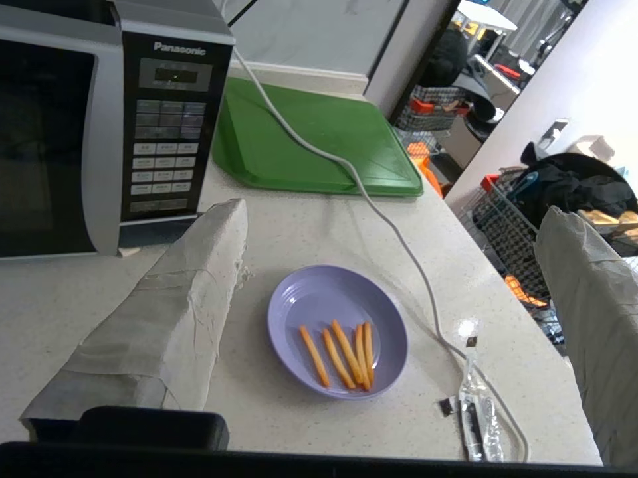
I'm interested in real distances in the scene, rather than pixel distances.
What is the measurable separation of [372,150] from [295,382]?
1.650 ft

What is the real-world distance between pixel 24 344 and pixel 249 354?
0.743 ft

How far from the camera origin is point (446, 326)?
657 mm

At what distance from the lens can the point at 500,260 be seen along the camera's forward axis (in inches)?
48.70

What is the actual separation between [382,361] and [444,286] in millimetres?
208

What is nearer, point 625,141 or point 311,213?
point 311,213

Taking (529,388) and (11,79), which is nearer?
(11,79)

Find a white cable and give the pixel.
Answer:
(430, 293)

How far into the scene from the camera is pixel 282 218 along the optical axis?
686 mm

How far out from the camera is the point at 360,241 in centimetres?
70.9

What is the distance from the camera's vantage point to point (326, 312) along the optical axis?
1.942 ft

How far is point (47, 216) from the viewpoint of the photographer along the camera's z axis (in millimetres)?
468

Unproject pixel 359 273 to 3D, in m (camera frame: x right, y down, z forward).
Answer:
(0.059, 0.051, 0.622)

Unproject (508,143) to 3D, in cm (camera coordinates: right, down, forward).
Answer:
(70.7, -35.7, 154.8)

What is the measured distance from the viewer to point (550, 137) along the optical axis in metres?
1.665

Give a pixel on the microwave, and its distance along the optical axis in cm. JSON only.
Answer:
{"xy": [12, 133], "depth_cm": 38.8}

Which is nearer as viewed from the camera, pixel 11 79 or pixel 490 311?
pixel 11 79

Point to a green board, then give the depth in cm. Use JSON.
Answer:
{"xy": [317, 140], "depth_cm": 81.1}

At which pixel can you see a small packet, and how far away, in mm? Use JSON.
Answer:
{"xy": [480, 419], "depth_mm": 564}

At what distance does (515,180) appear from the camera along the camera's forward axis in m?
1.243

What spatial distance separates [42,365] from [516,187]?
115.0cm
